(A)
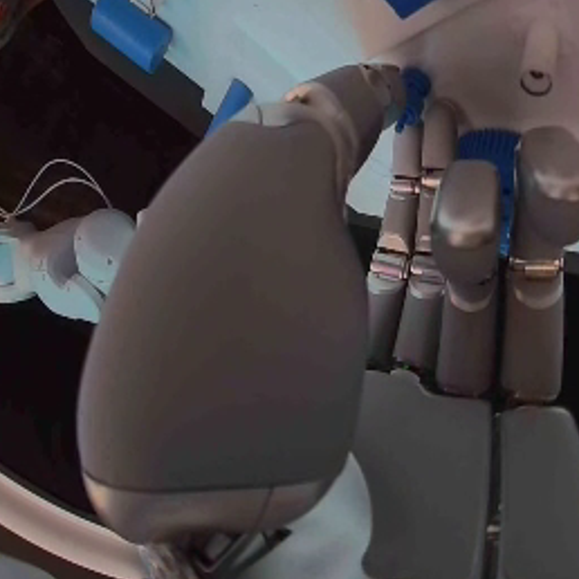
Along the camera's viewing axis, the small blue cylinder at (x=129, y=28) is 17 centimetres out.
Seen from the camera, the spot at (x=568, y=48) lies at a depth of 5 centimetres.
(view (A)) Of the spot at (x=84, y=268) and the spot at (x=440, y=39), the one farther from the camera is the spot at (x=84, y=268).
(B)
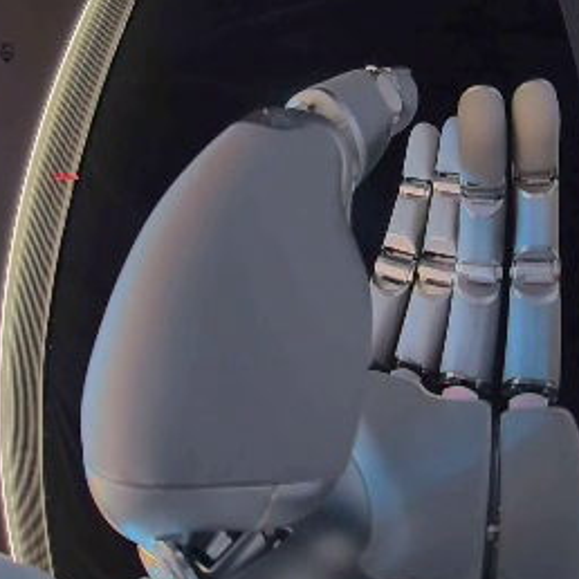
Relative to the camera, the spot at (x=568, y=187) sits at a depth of 40 centimetres.
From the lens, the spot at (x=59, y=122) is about 108 centimetres away.
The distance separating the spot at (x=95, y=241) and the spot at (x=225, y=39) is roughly 79 centimetres.
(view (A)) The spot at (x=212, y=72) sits 21 centimetres from the camera.
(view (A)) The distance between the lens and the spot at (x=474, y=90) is 9 centimetres.
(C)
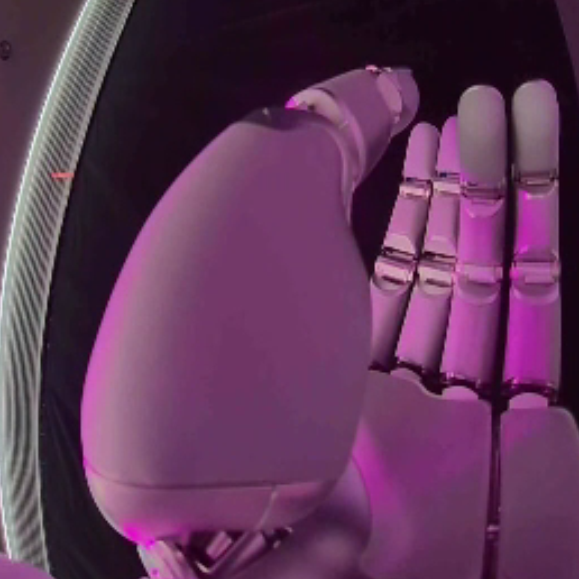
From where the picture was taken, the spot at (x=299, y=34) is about 68 centimetres away.
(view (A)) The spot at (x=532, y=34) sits 5 centimetres from the camera.
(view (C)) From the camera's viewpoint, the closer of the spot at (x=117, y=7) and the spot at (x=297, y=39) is the spot at (x=297, y=39).
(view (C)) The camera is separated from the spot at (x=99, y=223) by 106 centimetres.
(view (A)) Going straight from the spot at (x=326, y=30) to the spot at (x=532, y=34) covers 8 centimetres.
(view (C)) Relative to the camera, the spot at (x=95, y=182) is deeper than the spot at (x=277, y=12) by 38 centimetres.
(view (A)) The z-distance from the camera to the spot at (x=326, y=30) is 11 centimetres.
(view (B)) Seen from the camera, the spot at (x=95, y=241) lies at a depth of 108 centimetres.
